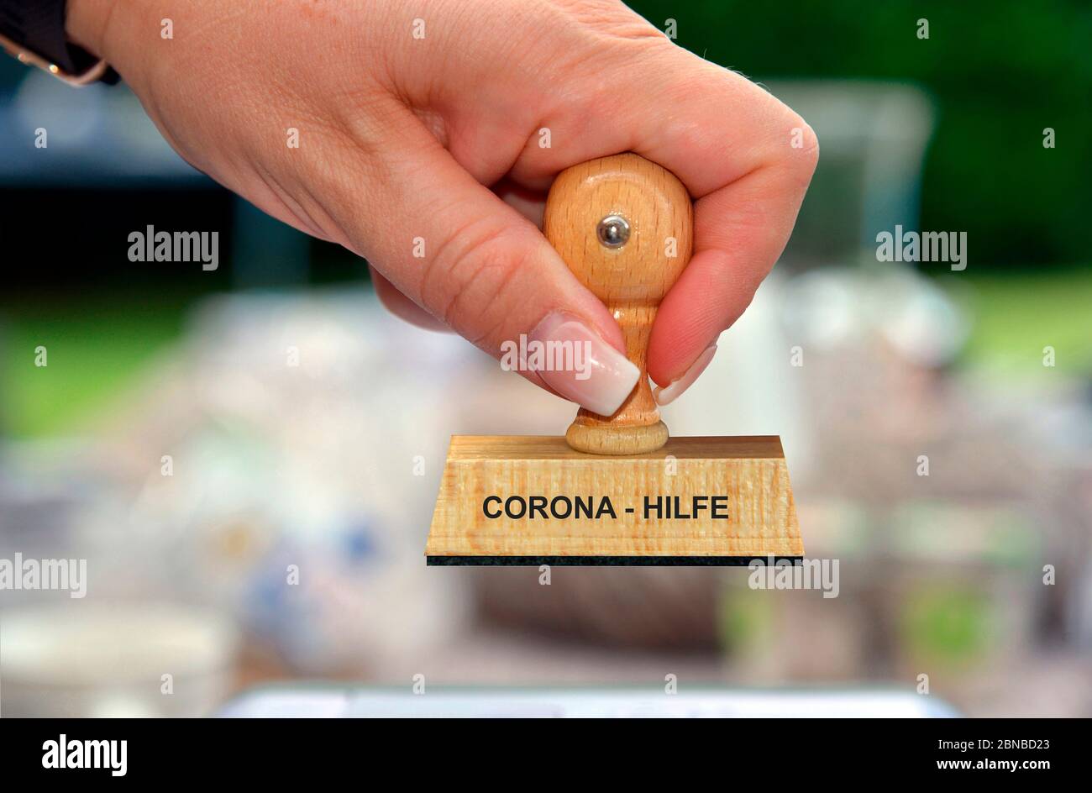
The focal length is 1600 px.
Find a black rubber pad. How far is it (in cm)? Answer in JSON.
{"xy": [603, 559], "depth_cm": 27.5}
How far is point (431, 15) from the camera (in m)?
0.258
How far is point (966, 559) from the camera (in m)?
0.422
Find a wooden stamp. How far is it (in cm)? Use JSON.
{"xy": [628, 446], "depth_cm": 28.4}
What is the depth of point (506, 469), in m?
0.278
